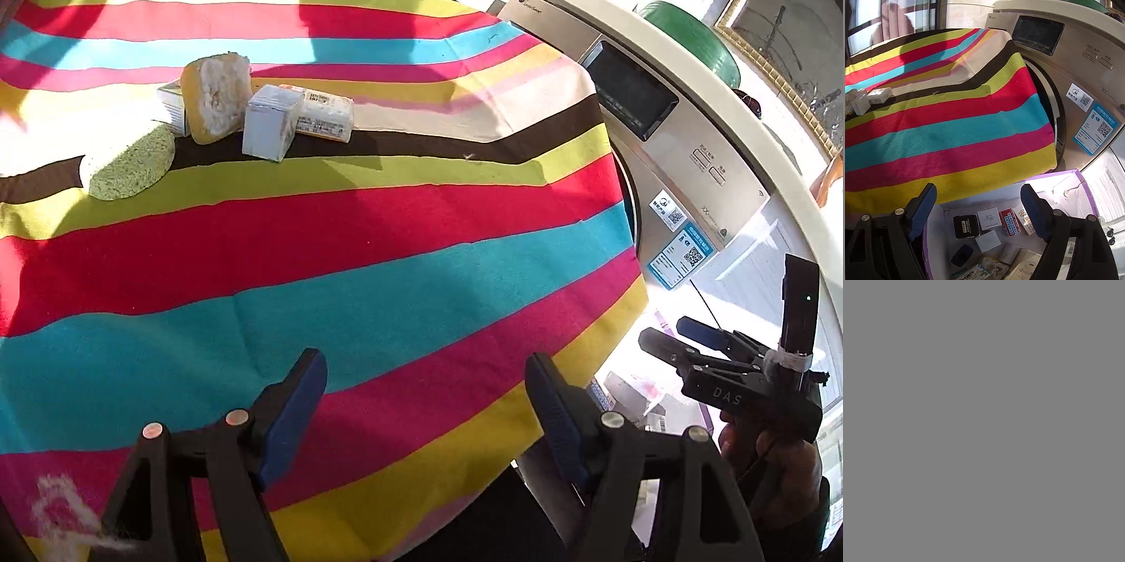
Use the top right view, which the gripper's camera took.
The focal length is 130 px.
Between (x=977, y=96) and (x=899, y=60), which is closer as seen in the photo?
(x=977, y=96)

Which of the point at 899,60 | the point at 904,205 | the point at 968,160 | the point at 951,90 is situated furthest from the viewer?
the point at 899,60

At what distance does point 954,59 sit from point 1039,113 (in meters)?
0.344

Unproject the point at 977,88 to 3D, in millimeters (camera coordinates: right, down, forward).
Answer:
(-17, -131, 320)

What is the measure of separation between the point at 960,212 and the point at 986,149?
6.31 inches

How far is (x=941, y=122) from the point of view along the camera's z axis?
0.228 meters

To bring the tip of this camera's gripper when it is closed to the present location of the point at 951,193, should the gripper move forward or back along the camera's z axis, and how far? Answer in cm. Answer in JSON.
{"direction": "forward", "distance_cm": 2.5}

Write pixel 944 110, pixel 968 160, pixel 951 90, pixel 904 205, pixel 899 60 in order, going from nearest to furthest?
pixel 904 205
pixel 968 160
pixel 944 110
pixel 951 90
pixel 899 60

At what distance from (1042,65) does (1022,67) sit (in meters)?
0.069

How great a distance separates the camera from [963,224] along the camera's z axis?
0.560ft

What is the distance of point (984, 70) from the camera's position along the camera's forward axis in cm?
31.5

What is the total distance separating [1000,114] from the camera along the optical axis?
10.17 inches

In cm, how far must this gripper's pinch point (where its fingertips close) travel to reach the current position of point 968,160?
6.2

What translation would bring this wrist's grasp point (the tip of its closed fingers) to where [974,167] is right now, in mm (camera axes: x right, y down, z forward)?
(-9, -7, 52)

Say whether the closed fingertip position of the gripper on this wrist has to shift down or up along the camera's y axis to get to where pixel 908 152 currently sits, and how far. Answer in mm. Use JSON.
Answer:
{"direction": "up", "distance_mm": 26}

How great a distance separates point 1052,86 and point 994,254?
1.262 ft

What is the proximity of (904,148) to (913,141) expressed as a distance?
0.81 inches

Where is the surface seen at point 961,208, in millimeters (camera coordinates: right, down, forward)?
(-50, 149, 257)

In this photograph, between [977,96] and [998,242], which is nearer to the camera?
[998,242]

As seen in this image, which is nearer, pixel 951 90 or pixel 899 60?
pixel 951 90

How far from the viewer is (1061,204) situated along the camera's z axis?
10.63 inches

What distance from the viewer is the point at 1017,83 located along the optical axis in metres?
0.264

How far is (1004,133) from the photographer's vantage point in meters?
0.226

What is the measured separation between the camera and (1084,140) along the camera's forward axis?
23.5 centimetres

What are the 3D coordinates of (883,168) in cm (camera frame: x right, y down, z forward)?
(-15.2, 4.1, 15.3)

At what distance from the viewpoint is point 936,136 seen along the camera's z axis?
205 millimetres

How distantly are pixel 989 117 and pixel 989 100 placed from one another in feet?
0.207
